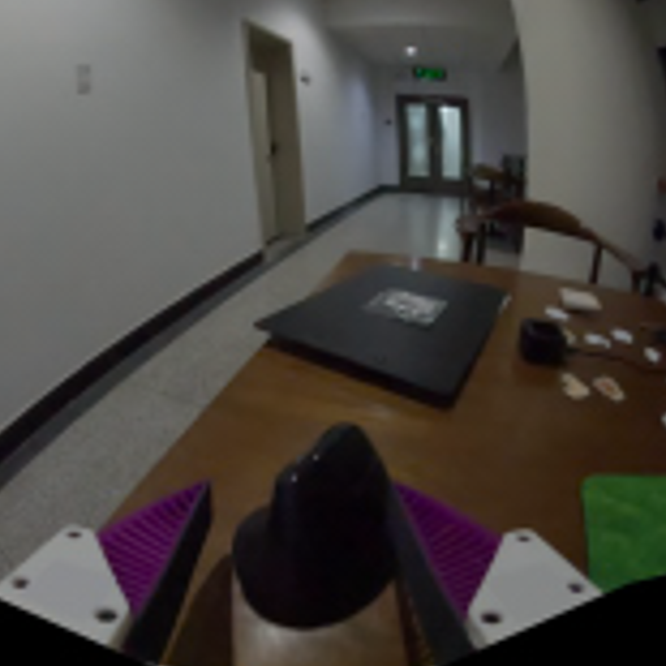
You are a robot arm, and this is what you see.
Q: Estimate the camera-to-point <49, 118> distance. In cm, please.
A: 100.1 cm
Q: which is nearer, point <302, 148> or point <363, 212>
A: point <302, 148>
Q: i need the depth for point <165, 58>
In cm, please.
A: 149.5 cm
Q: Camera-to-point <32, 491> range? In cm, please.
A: 98.3 cm
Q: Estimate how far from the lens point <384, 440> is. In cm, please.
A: 27.7 cm
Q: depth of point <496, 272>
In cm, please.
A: 62.8 cm
